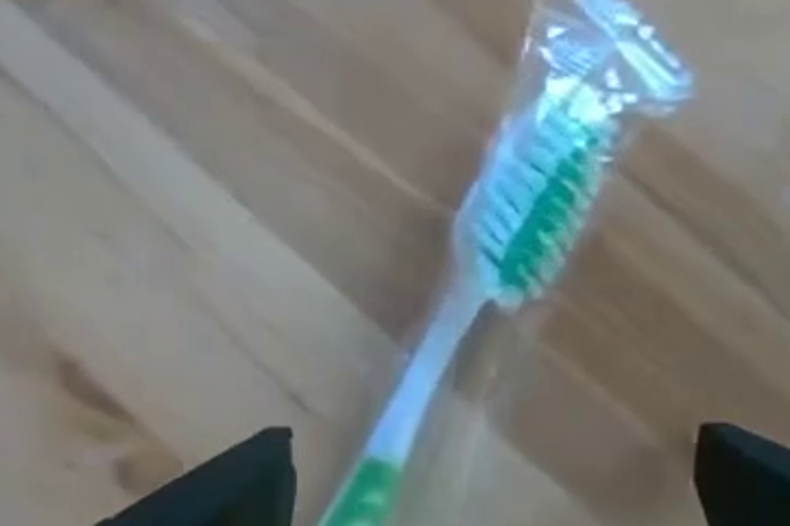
Relative to where the gripper currently aims, the green-and-white toothbrush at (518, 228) lies 0 cm right and 3 cm up.
The camera sees the green-and-white toothbrush at a depth of 11 cm.
